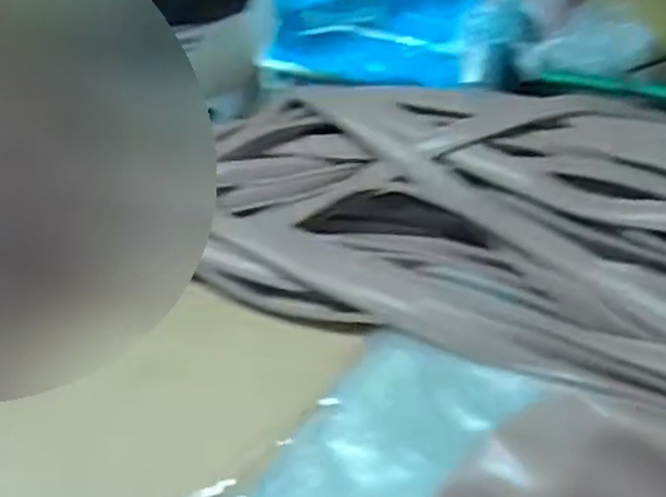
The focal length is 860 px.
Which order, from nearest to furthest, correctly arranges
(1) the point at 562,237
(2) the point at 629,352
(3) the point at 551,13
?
(2) the point at 629,352
(1) the point at 562,237
(3) the point at 551,13

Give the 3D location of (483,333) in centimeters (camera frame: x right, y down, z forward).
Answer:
(9.6, 5.4, 54.7)

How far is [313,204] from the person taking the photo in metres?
0.649

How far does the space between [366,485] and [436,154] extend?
241mm

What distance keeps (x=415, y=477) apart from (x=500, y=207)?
7.78 inches

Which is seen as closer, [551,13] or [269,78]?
[551,13]

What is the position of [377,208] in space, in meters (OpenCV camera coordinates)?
(0.032, -0.029, 0.625)

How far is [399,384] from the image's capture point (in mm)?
540

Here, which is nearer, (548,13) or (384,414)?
(384,414)

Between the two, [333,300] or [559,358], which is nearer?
[559,358]

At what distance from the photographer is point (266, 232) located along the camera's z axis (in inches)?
25.47

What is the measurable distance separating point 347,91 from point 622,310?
0.276 meters

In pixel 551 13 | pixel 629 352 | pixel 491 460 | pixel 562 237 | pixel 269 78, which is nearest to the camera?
pixel 491 460

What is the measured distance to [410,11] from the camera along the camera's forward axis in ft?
2.330

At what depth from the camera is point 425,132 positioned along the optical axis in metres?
0.615

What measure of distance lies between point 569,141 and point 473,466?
0.871ft

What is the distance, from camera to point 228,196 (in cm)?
67.4

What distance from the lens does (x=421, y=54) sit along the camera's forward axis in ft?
2.331

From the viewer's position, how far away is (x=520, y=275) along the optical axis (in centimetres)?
55.8

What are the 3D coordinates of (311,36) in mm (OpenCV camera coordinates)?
(-18, -183, 742)

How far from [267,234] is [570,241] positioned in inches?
8.79

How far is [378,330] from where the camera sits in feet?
1.915

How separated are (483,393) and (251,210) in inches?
9.44
